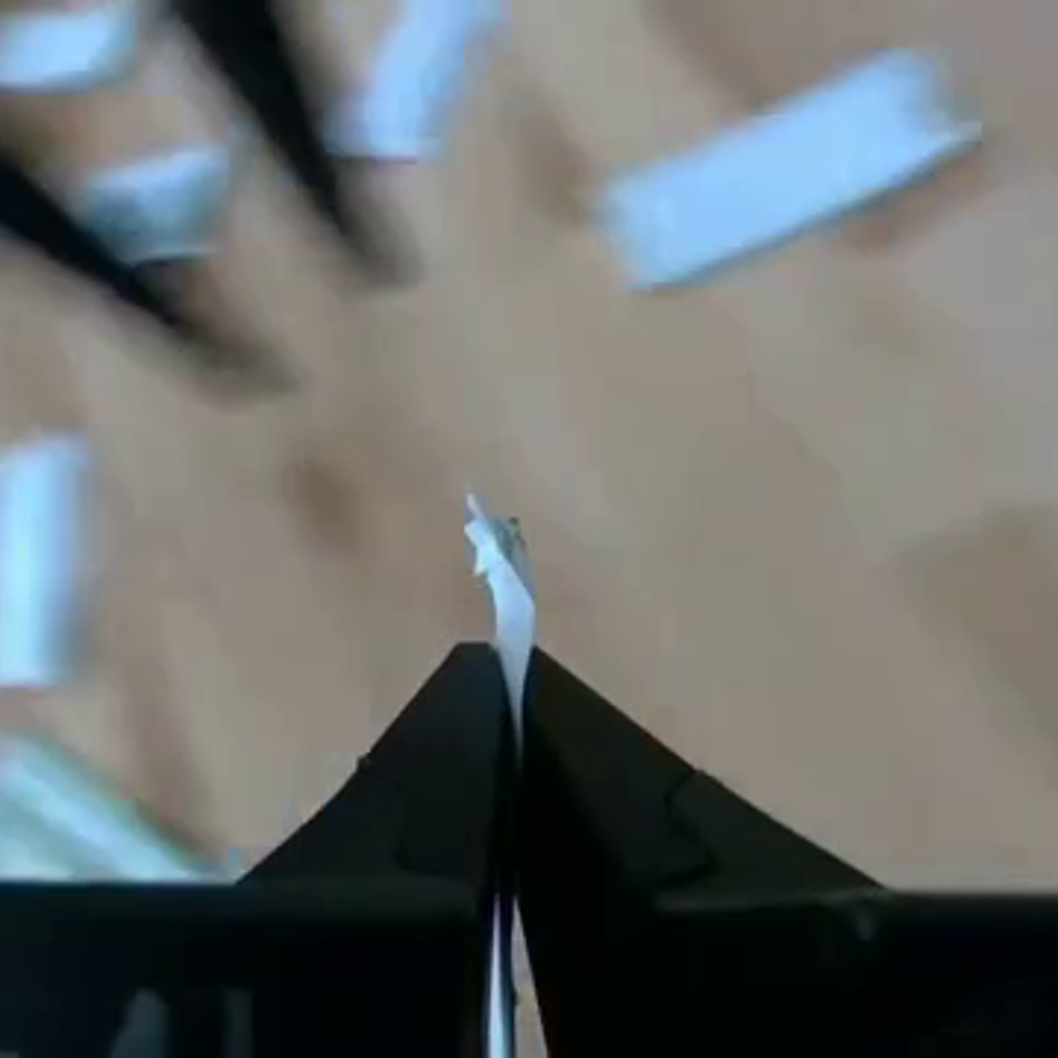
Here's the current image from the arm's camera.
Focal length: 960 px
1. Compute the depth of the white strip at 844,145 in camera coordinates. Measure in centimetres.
25.4 centimetres.
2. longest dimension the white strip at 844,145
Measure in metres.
0.093 metres.
